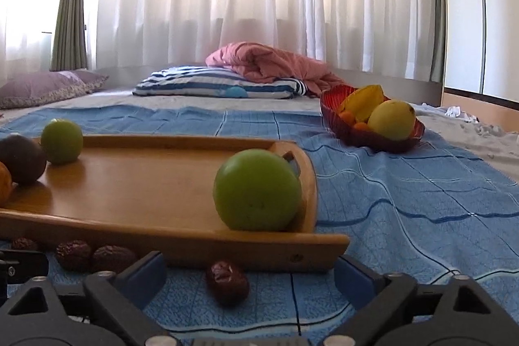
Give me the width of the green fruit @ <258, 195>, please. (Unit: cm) 5.6 cm
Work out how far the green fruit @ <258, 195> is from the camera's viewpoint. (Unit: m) 0.181 m
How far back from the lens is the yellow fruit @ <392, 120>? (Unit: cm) 47.4 cm
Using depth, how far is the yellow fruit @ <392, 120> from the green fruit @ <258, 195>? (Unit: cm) 39.3 cm
